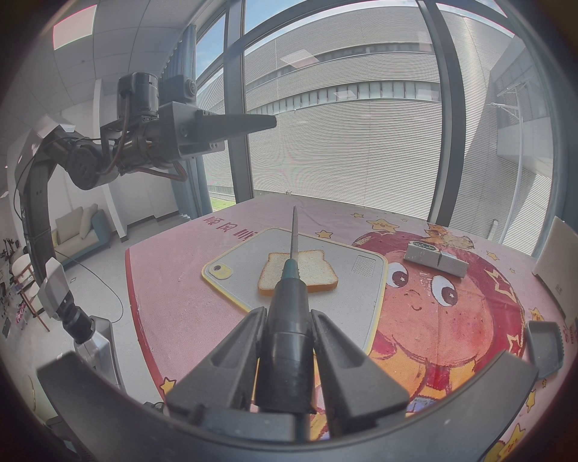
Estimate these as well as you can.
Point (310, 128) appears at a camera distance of 867 millimeters.
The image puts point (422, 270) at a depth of 202 millimeters.
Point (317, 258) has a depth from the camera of 229 millimeters.
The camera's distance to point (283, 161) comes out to 1105 millimeters.
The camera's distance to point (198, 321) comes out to 152 millimeters.
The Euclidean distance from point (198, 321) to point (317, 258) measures 178 millimeters.
